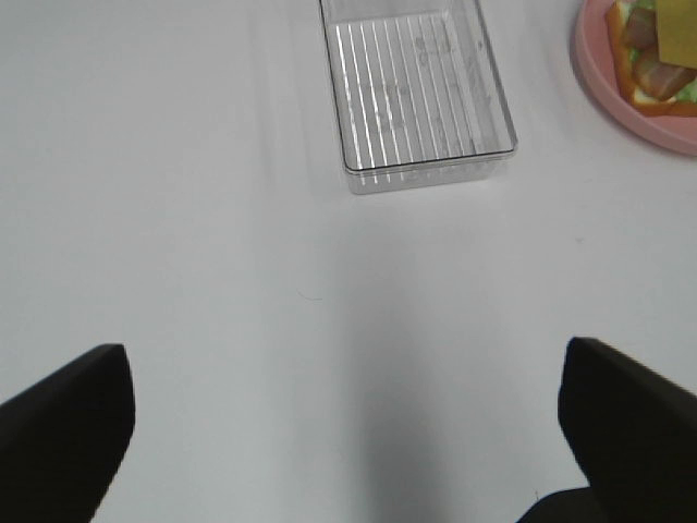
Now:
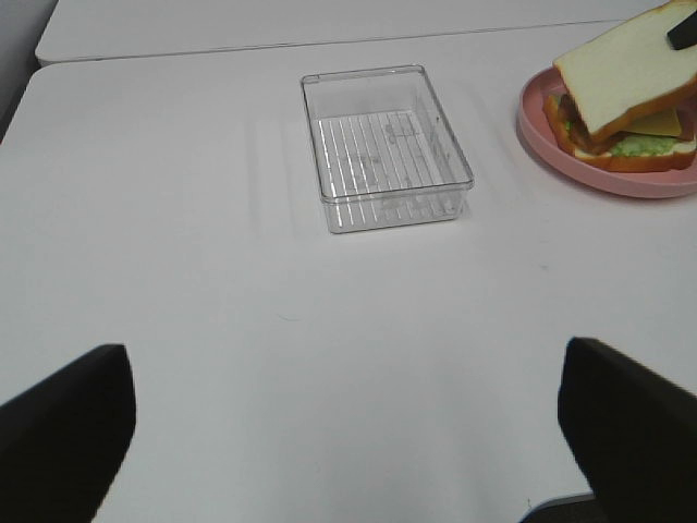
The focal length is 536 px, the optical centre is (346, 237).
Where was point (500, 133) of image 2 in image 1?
[550, 52]
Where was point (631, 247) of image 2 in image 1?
[674, 217]
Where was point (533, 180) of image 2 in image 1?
[580, 122]
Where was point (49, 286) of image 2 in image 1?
[58, 256]
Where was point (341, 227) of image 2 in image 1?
[364, 187]
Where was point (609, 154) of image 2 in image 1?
[673, 98]
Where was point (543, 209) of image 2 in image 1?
[588, 164]
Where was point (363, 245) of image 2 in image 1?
[388, 210]
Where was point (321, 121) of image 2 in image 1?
[339, 27]
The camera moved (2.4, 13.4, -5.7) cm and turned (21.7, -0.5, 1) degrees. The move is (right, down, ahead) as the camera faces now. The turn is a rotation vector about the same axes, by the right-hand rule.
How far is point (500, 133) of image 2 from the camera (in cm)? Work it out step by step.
In image 1: (550, 52)
Lens distortion: small
Corrected for the turn = (550, 52) rotated by (-21.7, 0.5, -1) degrees = (543, 258)
Parallax in y = 258 − 133 = 125 px
Pixels from centre = 258 − 237 = 21 px
Depth = (focal length × move down − pixels from centre × move ahead) / parallax = (536 × 13.4 − 21 × (-5.7)) / 125 = (7182.4 − (-119.7)) / 125 = 7302.1 / 125 = 58.4 cm
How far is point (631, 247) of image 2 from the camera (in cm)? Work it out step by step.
In image 1: (674, 217)
Lens distortion: small
Corrected for the turn = (674, 217) rotated by (-21.7, 0.5, -1) degrees = (701, 422)
Parallax in y = 422 − 247 = 175 px
Pixels from centre = 422 − 237 = 185 px
Depth = (focal length × move down − pixels from centre × move ahead) / parallax = (536 × 13.4 − 185 × (-5.7)) / 175 = (7182.4 − (-1054.5)) / 175 = 8236.9 / 175 = 47.1 cm
